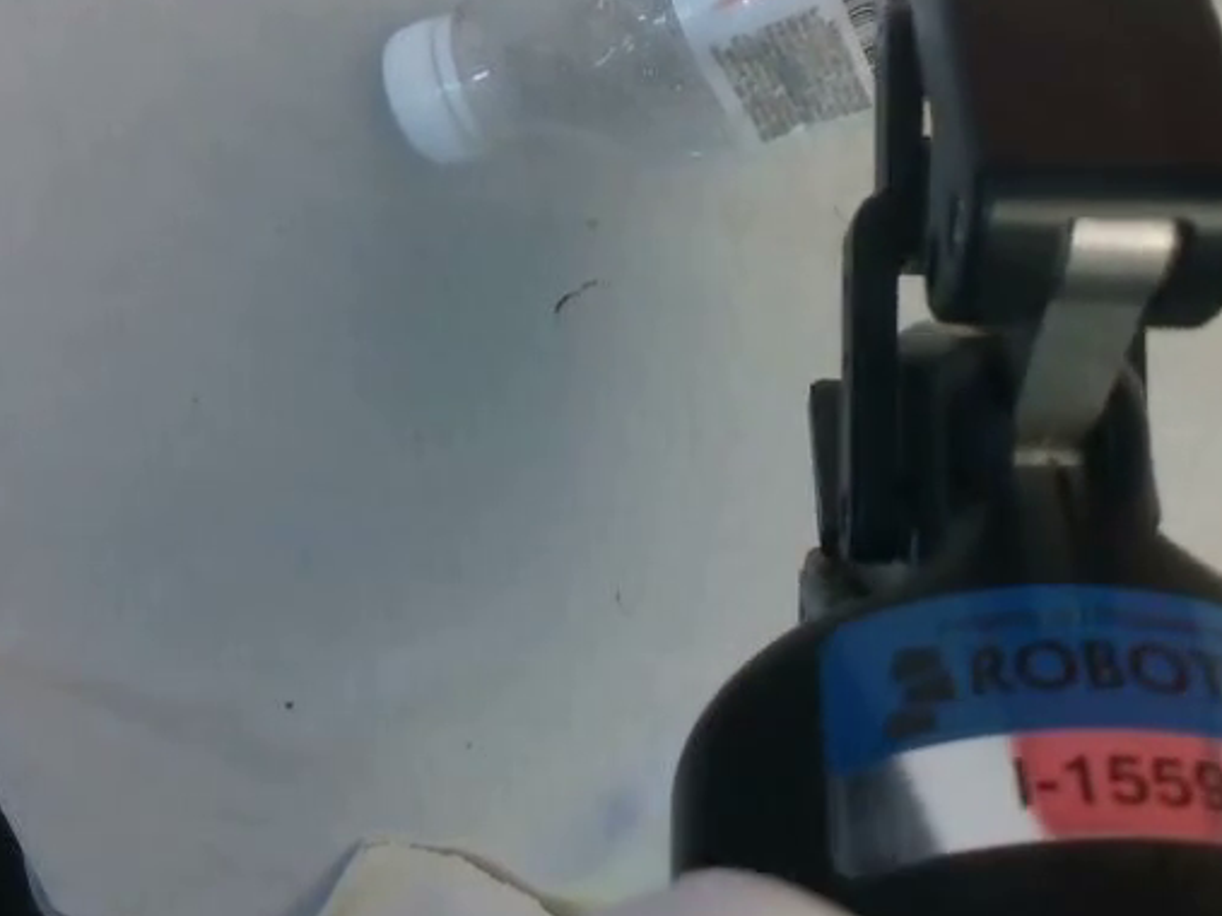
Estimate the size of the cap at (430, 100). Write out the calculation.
Actual size ≈ 3.0 cm
Edges: (413, 24), (444, 163)
Apparent size = √((444 − 413)² + (163 − 24)²) = 142 px
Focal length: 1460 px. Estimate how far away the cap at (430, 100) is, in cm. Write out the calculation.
Depth = focal length × actual size / apparent size = 1460 × 3.0 / 142 = 30.8 cm
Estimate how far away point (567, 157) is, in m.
0.376
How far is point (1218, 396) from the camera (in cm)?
43.0
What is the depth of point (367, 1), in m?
0.347
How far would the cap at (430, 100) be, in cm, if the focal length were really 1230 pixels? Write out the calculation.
Depth = focal length × actual size / apparent size = 1230 × 3.0 / 142 = 26.0 cm
